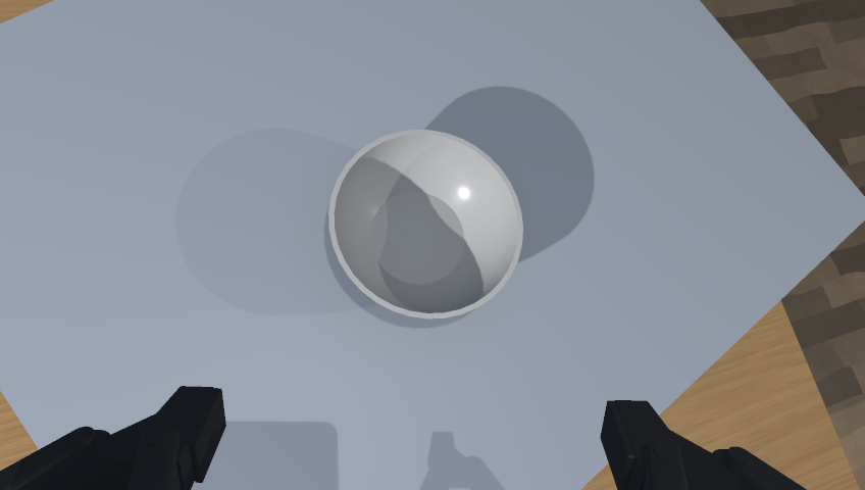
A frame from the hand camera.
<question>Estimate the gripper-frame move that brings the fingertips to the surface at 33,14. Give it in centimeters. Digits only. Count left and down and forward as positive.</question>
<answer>(23.1, -5.8, 28.4)</answer>
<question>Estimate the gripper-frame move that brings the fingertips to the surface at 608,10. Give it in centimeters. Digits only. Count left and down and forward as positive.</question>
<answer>(-13.2, -5.0, 38.0)</answer>
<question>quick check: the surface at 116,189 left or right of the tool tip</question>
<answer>left</answer>
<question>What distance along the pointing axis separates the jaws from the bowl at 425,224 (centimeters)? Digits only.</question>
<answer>24.0</answer>
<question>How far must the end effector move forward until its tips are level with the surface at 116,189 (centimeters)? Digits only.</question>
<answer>22.3</answer>
